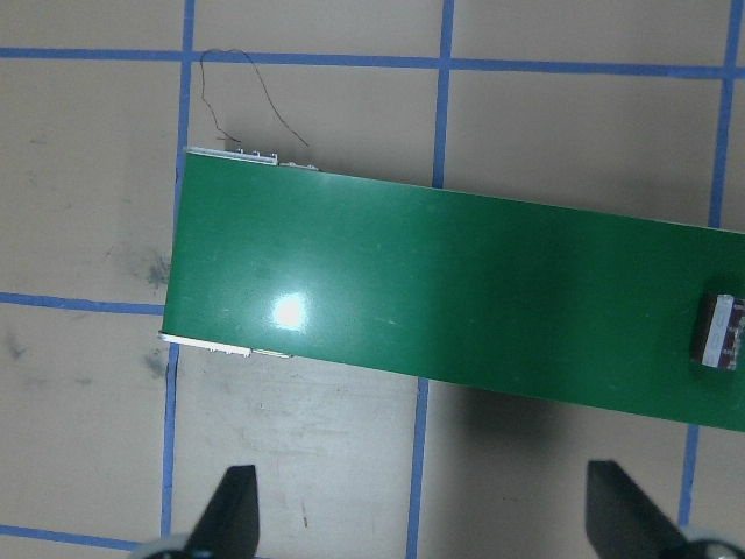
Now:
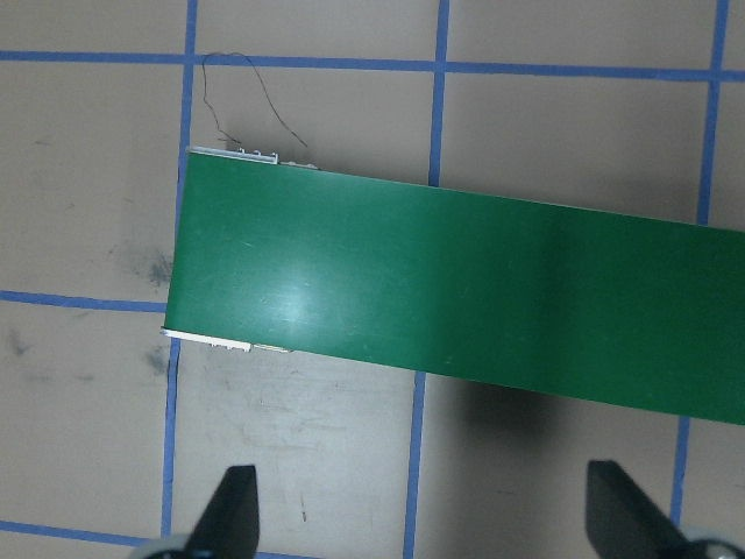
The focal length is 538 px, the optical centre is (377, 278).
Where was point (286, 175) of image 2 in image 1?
[287, 176]
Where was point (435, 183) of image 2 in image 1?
[439, 184]
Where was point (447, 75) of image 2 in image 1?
[452, 72]
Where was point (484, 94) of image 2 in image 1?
[489, 92]
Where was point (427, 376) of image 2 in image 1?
[429, 381]
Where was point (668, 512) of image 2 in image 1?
[674, 517]
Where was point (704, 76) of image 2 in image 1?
[718, 73]
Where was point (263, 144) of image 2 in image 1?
[263, 144]
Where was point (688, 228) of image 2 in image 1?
[699, 232]
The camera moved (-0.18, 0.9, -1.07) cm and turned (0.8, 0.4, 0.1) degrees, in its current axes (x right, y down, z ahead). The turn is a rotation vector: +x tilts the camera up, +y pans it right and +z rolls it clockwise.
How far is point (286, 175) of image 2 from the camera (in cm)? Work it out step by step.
Same point in image 1: (287, 176)
Lens distortion: small
With the camera's turn undone = (287, 176) rotated by (-0.8, -0.4, -0.1) degrees = (283, 184)
Disparity in y = 184 - 175 = 9 px, too small to triangulate
Depth: about 44.4 cm
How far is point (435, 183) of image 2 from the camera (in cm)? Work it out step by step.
Same point in image 1: (439, 184)
Lens distortion: small
With the camera's turn undone = (439, 184) rotated by (-0.8, -0.4, -0.1) degrees = (435, 192)
Disparity in y = 192 - 183 = 9 px, too small to triangulate
Depth: about 50.3 cm
